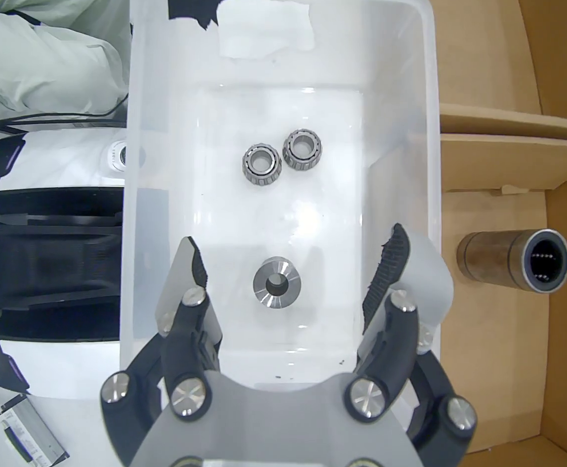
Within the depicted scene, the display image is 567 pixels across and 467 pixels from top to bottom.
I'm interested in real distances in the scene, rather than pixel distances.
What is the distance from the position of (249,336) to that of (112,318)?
0.46 metres

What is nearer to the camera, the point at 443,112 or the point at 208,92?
the point at 443,112

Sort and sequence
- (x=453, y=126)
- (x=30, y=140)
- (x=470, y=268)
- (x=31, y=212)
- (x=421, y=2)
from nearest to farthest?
(x=421, y=2) → (x=453, y=126) → (x=470, y=268) → (x=30, y=140) → (x=31, y=212)

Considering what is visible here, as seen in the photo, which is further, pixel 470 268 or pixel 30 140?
pixel 30 140

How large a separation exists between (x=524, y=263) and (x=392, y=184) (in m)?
0.12

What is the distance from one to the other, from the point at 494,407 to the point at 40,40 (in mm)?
839

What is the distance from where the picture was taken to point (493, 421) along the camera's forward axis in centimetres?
22.9

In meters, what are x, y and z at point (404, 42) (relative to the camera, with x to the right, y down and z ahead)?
(0.089, -0.141, 0.166)

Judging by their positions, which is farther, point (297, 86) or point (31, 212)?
point (31, 212)

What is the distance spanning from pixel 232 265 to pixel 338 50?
0.22 metres

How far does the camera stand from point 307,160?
0.744 feet

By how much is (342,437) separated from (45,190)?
2.138ft

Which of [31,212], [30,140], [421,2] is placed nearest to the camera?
[421,2]

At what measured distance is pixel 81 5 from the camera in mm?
452

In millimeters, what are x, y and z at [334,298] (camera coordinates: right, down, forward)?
(49, 66, 237)

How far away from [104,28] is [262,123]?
24.06 inches

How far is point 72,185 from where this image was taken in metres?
0.46

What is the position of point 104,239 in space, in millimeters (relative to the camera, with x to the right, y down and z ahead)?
(-410, 14, 537)

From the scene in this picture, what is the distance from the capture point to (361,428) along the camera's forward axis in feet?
0.17

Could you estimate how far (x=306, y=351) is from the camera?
23.6cm

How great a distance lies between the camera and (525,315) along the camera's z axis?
23.3 centimetres

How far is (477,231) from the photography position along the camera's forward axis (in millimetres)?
235

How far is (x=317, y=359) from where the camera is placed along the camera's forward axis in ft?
0.77
